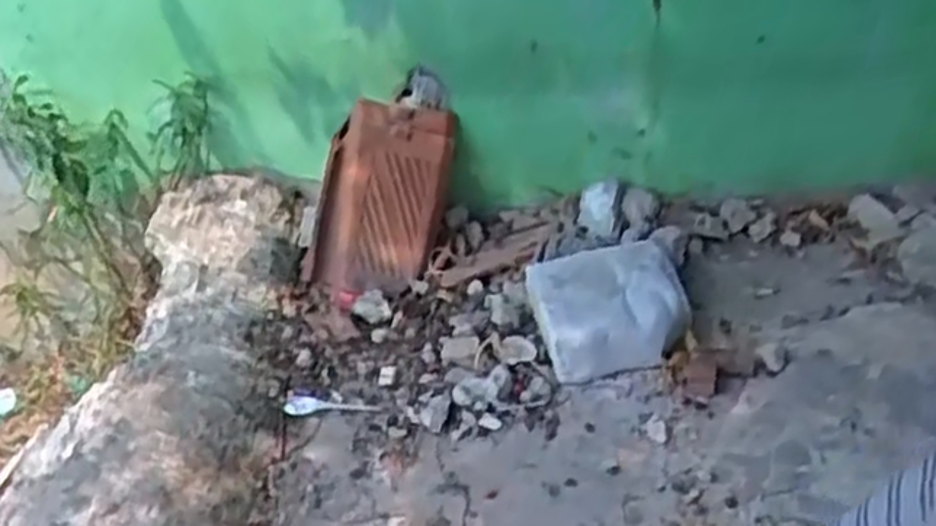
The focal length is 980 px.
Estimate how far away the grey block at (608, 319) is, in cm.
150.0
